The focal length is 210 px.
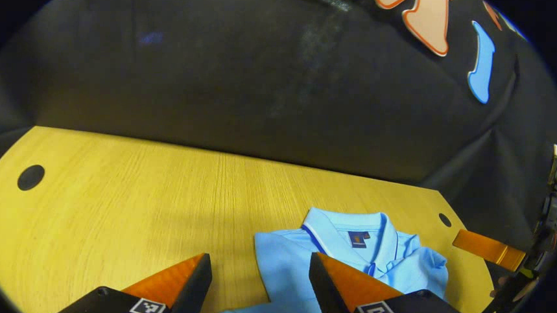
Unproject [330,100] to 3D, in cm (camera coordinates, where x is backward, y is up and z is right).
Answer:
(-27.2, 8.9, 7.2)

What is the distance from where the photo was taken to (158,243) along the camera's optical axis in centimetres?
15.0

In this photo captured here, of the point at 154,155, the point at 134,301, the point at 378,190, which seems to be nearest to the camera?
the point at 134,301

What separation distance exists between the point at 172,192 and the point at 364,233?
24.8 centimetres

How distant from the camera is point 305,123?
0.292 metres

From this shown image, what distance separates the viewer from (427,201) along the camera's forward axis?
40.1cm

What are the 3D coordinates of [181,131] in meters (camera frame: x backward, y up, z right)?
(-0.264, 0.042, -0.133)

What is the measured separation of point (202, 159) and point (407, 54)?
353mm

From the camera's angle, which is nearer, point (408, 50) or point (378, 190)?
point (408, 50)

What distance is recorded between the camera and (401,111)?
300 millimetres

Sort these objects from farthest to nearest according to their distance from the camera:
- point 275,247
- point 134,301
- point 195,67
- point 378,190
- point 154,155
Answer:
point 378,190, point 154,155, point 195,67, point 275,247, point 134,301

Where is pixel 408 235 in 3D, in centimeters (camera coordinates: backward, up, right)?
(-26.6, -13.9, 21.6)

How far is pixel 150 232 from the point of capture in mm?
155

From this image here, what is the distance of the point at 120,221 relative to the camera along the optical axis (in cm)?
15.0

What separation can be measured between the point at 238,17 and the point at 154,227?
26.5cm

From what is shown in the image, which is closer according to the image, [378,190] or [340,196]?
[340,196]

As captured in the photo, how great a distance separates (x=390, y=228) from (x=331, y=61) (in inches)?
10.58

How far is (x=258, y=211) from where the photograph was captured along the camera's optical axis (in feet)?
0.748

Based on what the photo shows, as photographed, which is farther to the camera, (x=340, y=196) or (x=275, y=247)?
(x=340, y=196)

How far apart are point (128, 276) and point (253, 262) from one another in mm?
118

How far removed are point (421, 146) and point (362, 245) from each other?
0.277m

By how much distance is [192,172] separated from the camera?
0.246 metres

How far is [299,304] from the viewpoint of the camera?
0.445ft
